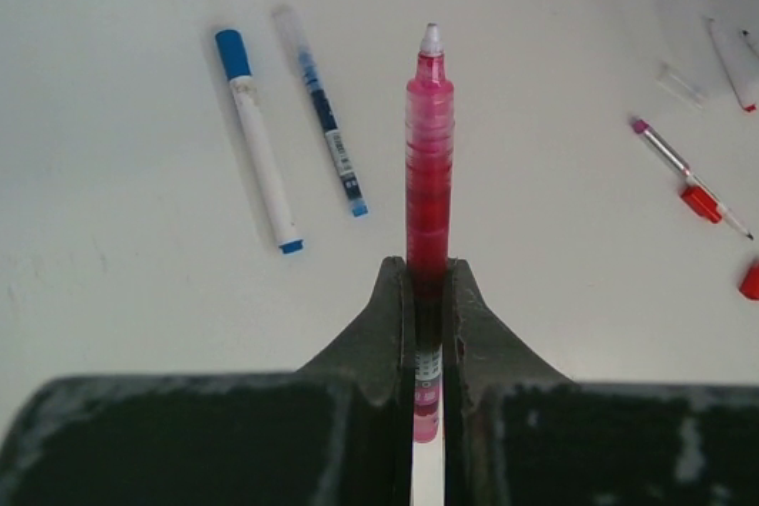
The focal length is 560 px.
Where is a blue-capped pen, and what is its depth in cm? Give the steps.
Location: (260, 144)
Endpoints: (225, 28), (292, 251)
Size in pixels = √((292 - 225)² + (251 - 28)²) = 233 px
Actual size ≈ 14.5 cm
Depth = focal length · actual size / size in pixels = 560 · 14.5 / 233 = 34.8 cm
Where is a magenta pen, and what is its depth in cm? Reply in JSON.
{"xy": [430, 137], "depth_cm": 10.7}
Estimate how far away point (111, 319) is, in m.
0.315
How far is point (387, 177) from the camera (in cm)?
37.0
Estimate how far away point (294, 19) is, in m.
0.368
